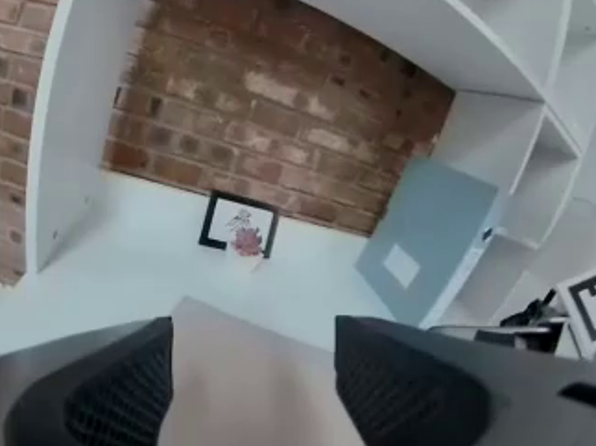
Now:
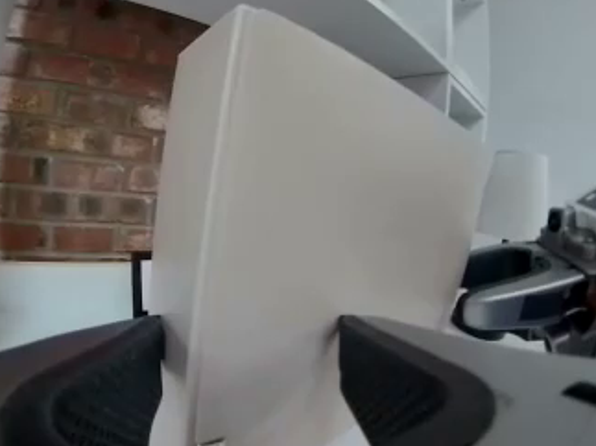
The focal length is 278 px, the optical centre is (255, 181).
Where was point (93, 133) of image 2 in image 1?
[203, 87]
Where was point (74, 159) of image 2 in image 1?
[184, 104]
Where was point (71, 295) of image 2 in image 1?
[155, 210]
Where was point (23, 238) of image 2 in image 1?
[129, 157]
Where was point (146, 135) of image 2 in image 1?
[247, 96]
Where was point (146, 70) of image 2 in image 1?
[257, 42]
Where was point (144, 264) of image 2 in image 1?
[220, 201]
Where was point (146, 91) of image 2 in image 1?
[254, 59]
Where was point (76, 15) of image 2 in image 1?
out of view
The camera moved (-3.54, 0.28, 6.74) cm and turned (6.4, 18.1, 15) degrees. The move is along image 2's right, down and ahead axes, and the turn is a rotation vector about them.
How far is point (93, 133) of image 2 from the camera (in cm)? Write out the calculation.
Match in image 1: (203, 87)
Lens distortion: too large to triangulate
Depth ≈ 44.3 cm
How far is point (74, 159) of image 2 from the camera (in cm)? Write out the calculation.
Match in image 1: (184, 104)
Lens distortion: too large to triangulate
Depth ≈ 43.4 cm
